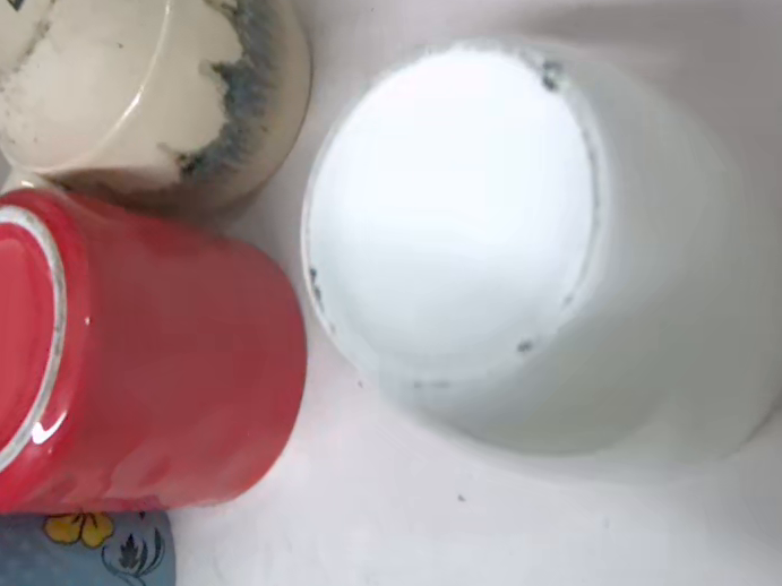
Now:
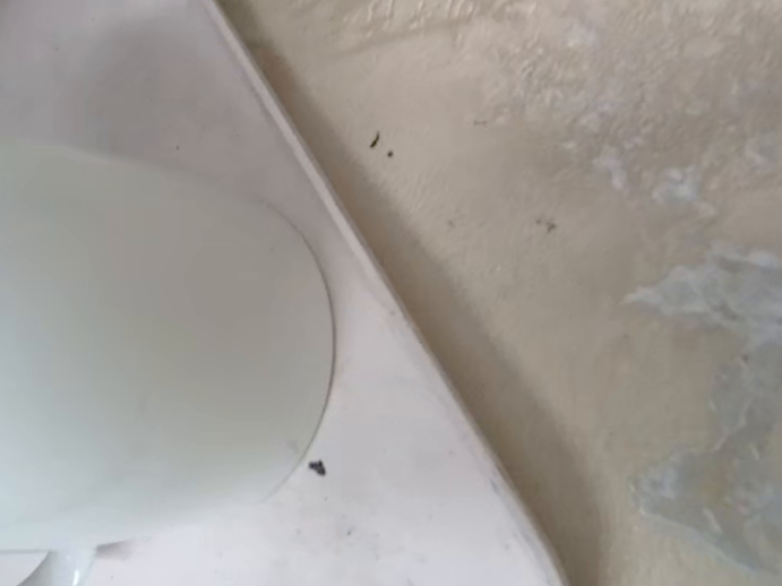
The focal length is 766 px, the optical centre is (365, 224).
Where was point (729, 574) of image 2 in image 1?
out of view
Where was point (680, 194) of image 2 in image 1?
out of view
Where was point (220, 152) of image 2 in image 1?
out of view
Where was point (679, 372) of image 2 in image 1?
out of view
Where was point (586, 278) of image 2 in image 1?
out of view
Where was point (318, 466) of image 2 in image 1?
out of view
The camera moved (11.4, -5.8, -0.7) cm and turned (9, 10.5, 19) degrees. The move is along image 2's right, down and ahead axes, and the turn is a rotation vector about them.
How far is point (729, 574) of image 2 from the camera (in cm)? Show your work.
In image 1: out of view, so can't triangulate
Estimated depth: about 14.7 cm
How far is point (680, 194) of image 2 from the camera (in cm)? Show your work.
In image 1: out of view, so can't triangulate
Estimated depth: about 16.3 cm
